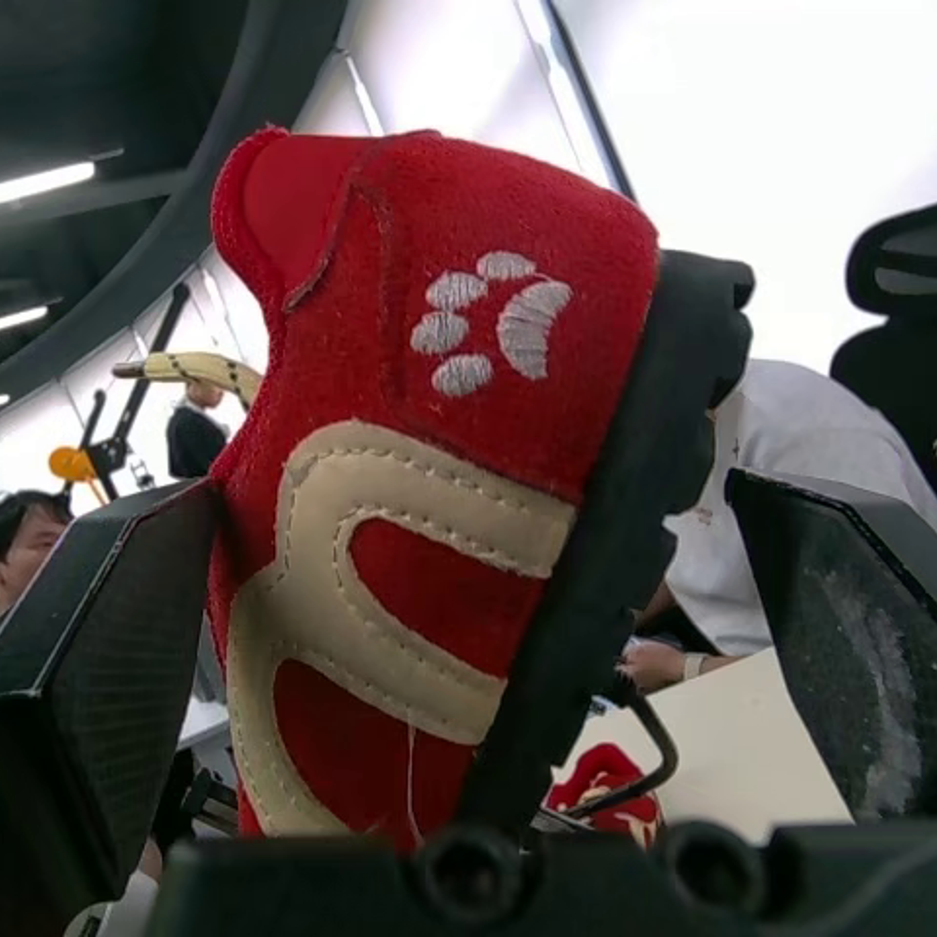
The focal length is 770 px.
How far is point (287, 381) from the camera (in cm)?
9.8
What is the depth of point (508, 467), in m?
0.087
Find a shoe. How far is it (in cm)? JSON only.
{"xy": [475, 434], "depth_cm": 8.7}
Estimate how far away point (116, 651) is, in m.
0.070
